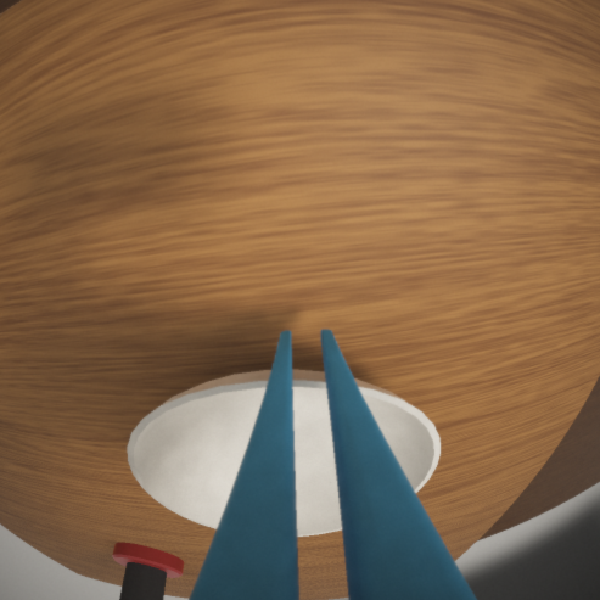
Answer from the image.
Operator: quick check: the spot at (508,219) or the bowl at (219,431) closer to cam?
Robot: Looks like the spot at (508,219).
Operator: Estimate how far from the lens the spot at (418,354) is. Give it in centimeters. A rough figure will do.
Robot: 14 centimeters, roughly.
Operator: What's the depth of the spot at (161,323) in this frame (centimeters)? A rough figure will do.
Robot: It's about 13 centimeters away.
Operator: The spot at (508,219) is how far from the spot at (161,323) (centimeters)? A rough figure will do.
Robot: They're about 15 centimeters apart.
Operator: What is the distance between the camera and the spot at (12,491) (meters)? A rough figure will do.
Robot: That's 0.23 meters.
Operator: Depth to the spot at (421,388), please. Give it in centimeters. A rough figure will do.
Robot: About 15 centimeters from the camera.
